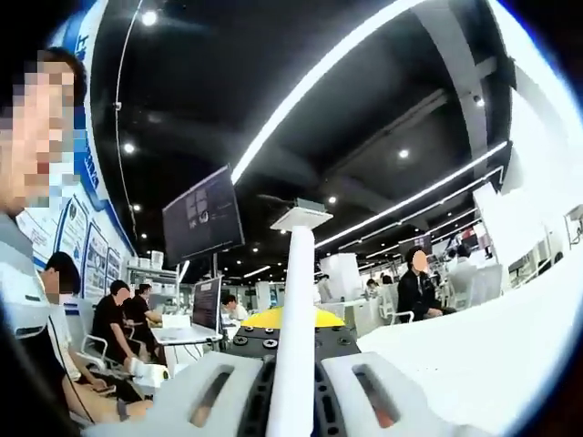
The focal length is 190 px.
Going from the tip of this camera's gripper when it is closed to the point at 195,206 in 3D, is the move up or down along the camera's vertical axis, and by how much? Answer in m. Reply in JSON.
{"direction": "up", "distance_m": 0.129}

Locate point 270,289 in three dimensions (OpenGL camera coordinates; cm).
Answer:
(-62.9, -195.9, -526.2)

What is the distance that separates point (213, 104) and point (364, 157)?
7.711 ft

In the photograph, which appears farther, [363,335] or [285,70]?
[363,335]

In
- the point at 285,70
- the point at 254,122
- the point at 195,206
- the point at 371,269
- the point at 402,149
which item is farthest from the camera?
the point at 371,269

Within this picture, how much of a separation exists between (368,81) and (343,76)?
1.042 ft

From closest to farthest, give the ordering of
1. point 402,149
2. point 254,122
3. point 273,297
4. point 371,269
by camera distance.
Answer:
point 254,122 → point 402,149 → point 273,297 → point 371,269

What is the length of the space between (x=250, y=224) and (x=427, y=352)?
4.133 metres

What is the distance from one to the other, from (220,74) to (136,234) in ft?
14.491

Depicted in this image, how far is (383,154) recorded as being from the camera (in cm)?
277.5

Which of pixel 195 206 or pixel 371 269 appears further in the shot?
pixel 371 269

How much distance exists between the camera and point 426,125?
2166mm

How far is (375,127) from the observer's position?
2.326m

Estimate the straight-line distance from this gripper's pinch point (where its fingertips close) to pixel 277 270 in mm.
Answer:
5586

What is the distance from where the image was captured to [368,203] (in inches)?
158.30

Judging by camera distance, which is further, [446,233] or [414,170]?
[446,233]

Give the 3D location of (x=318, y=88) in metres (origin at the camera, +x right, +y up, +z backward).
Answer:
(0.306, 1.536, -1.827)

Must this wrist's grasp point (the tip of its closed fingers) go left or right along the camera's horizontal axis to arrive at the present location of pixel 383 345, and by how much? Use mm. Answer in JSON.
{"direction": "right", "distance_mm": 373}

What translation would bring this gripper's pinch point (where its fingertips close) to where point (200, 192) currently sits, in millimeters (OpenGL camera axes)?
(-453, 194, -724)

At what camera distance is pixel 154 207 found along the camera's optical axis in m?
3.176

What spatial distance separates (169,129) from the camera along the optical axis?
6.401 ft

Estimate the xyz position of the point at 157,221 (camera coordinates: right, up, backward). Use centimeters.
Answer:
(-306.3, -1.4, -358.7)

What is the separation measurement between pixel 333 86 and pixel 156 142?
2.456 meters

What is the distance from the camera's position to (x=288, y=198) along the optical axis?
3.567 meters

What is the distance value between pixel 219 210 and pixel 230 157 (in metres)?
2.073

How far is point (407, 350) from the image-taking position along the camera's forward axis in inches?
18.31

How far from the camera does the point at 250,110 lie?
2.015m
